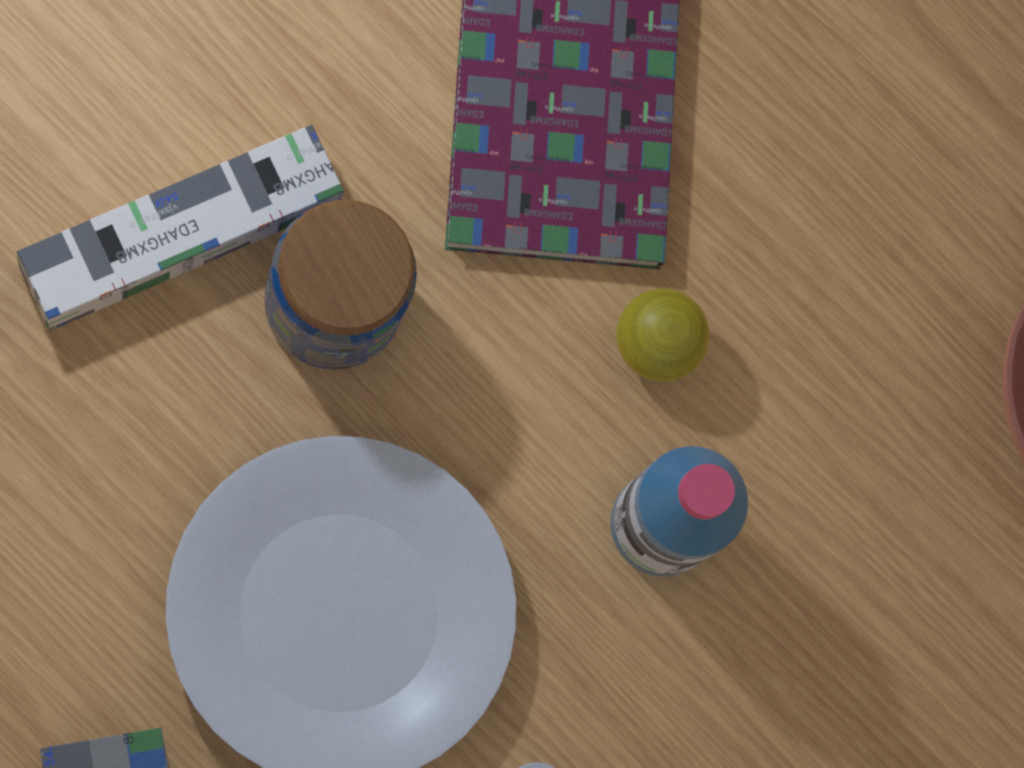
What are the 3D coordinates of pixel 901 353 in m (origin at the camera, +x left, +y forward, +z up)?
(-0.243, 1.905, 0.019)

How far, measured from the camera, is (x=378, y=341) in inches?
70.71

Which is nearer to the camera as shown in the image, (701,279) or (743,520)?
(743,520)

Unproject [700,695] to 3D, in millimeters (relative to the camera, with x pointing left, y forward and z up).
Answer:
(-114, 1850, -189)

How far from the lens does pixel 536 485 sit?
1860 mm

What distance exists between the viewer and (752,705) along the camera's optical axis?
1.853 m

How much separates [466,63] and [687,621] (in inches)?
14.49

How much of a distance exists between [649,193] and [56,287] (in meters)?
0.367

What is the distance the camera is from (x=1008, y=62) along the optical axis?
194.9 cm

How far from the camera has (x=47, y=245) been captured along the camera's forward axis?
1.809 meters

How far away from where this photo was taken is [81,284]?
5.930ft

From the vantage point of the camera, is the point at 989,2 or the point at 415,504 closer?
the point at 415,504

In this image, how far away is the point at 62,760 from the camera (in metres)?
1.720

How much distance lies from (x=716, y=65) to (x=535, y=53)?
12.0 centimetres

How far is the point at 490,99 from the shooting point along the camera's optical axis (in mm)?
1879

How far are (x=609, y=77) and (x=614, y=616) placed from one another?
33.3cm
